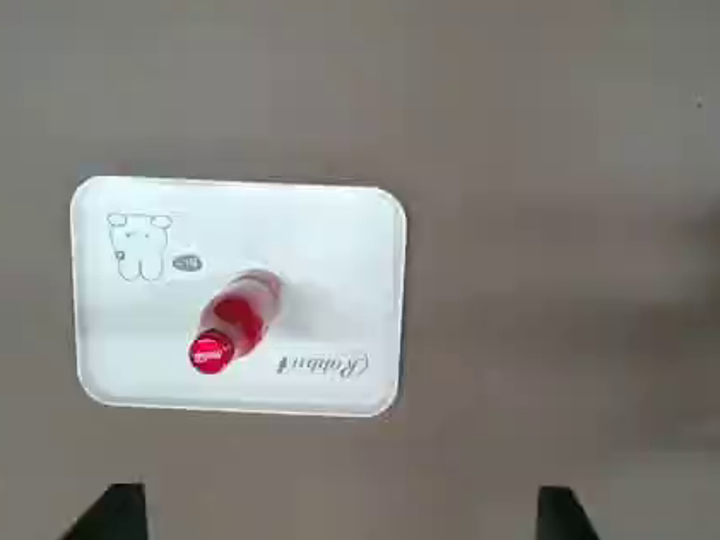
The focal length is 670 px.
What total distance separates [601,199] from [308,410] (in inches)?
13.52

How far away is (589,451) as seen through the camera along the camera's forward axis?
2.138 ft

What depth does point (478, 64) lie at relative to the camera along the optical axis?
590mm

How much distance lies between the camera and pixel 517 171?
1.986ft

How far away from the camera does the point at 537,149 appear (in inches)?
23.67

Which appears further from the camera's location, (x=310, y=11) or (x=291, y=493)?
(x=291, y=493)

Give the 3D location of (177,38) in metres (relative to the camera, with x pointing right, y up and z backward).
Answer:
(-0.162, 0.205, -0.594)

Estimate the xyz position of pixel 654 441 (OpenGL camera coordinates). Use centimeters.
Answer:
(29.3, -17.2, -64.8)

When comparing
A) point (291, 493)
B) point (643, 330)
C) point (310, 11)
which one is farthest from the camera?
point (291, 493)

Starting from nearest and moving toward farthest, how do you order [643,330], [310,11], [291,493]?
[310,11]
[643,330]
[291,493]

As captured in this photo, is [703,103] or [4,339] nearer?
[703,103]

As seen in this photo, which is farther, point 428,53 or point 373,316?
point 373,316

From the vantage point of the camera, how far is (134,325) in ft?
2.105

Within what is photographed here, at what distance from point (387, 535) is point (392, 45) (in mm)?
480

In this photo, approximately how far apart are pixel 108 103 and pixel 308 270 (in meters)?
0.235

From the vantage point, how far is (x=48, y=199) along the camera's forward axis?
0.624 m

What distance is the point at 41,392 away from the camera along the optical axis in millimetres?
658

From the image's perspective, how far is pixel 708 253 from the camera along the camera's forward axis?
61.3 centimetres

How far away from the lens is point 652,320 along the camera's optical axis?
62.6cm

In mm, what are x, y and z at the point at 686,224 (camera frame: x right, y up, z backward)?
(305, 42, -609)

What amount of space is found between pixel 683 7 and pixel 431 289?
0.335 m

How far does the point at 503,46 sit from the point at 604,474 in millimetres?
426

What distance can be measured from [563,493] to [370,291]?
1.644 feet
